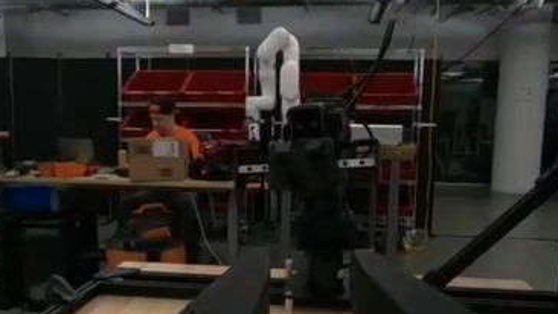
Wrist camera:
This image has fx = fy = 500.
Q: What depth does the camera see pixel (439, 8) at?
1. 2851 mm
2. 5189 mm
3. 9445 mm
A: 2
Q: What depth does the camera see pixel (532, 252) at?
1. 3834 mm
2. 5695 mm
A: 1
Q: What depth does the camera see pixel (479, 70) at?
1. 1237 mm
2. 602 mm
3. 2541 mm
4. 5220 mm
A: 4
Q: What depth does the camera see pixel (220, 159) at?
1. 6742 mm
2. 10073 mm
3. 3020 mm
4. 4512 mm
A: 3
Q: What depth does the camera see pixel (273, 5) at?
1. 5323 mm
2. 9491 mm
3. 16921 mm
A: 1
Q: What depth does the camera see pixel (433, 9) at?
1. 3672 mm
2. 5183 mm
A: 2
